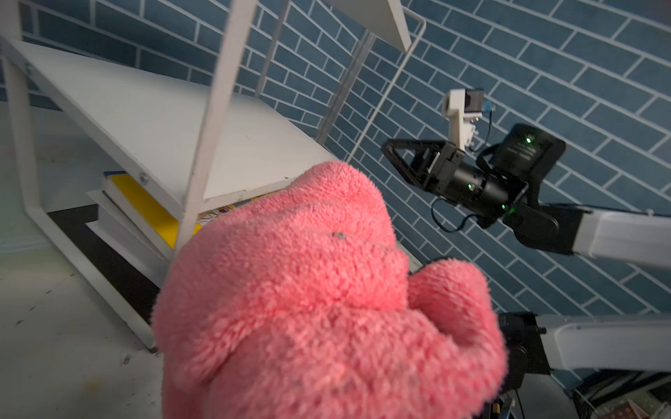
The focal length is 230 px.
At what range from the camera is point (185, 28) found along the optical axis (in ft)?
1.52

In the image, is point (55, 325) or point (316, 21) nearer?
point (55, 325)

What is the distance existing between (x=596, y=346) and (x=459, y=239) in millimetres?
389

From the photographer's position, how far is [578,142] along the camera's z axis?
519mm

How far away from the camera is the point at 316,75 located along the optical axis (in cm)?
75.3

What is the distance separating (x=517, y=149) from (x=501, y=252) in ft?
1.35

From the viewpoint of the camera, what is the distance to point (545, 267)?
1.894 ft

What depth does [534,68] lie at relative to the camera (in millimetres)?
547

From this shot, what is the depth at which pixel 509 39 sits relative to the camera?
0.57 m

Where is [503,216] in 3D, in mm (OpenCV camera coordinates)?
(259, -10, 346)

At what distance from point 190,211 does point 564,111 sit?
29.96 inches

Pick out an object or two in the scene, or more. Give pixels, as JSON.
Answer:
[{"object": "cloth", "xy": [308, 307]}, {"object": "yellow book", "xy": [145, 203]}]

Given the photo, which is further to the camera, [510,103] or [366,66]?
[366,66]

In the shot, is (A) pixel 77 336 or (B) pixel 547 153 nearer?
(A) pixel 77 336

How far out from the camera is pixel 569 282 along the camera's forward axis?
554 mm

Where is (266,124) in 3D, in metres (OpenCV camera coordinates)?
(-0.082, -0.125, 0.314)

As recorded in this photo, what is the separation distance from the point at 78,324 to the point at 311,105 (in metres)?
0.79

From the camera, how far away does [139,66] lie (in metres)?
0.45
